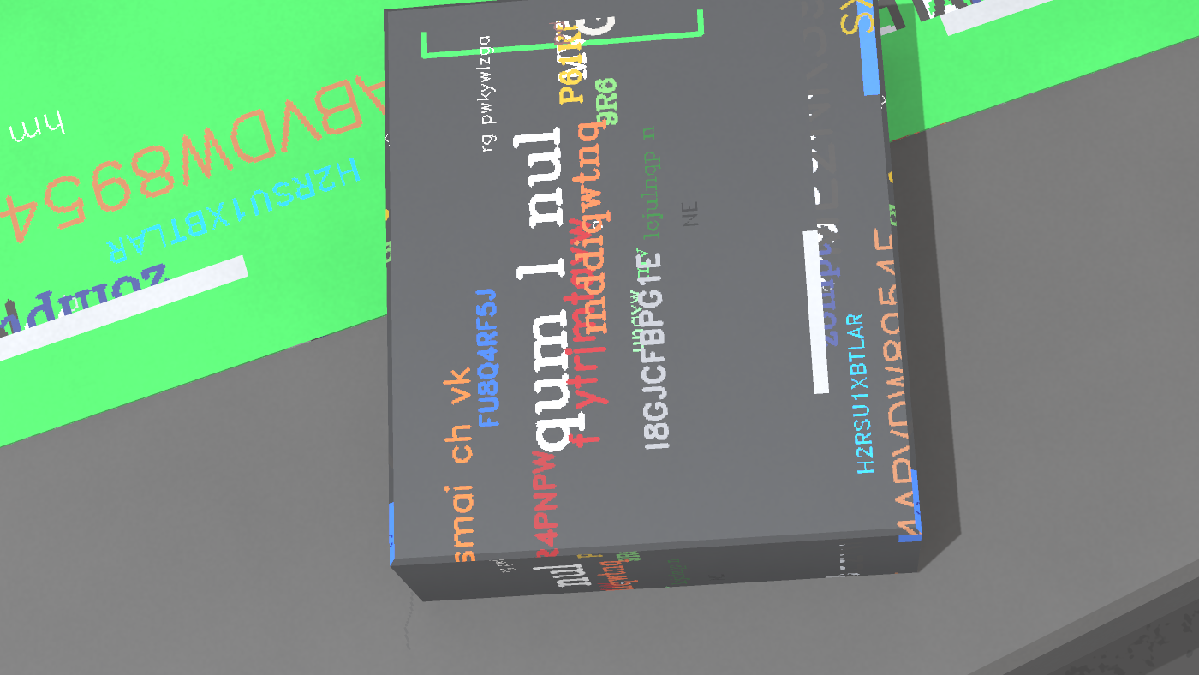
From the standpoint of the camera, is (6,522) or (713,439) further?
(6,522)

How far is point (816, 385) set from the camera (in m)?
0.313

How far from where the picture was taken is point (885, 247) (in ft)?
1.044

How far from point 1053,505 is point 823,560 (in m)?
0.037

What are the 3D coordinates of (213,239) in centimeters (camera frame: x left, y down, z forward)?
(6.0, -1.5, 35.8)

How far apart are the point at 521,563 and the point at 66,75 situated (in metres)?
0.118

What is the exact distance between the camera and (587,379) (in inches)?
12.48

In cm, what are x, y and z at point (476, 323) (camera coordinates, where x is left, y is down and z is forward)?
(1.7, -0.2, 32.1)

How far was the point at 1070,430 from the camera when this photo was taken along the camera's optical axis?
33.6 centimetres

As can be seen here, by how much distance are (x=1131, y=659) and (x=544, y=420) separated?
68.2 centimetres

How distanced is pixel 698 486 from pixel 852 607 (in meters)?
0.036

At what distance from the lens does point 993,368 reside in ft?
1.114

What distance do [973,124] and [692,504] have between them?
8.2cm

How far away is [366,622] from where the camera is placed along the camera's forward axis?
0.338 metres

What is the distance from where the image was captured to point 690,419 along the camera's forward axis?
12.35 inches

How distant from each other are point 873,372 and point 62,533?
125 mm

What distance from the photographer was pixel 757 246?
0.320 metres

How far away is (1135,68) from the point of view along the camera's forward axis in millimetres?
351

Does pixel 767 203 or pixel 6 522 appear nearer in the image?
pixel 767 203

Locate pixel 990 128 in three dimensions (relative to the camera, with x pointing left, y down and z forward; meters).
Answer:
(-0.059, -0.032, 0.351)
